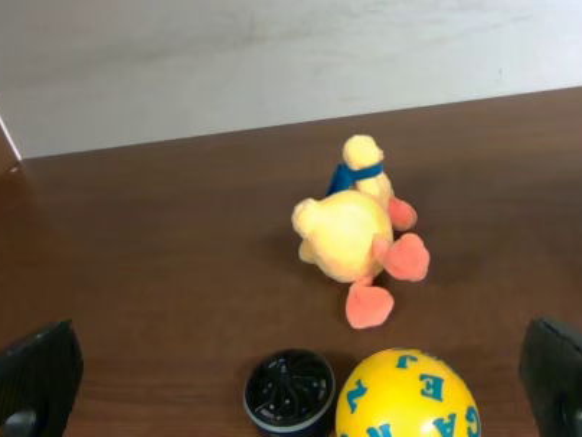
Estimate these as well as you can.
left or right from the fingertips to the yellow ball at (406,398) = Right
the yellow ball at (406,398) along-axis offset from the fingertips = 0.073 m
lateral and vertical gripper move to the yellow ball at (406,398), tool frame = Right: 0.047 m and down: 0.108 m
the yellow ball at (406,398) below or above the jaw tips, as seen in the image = Below
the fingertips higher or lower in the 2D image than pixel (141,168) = Lower
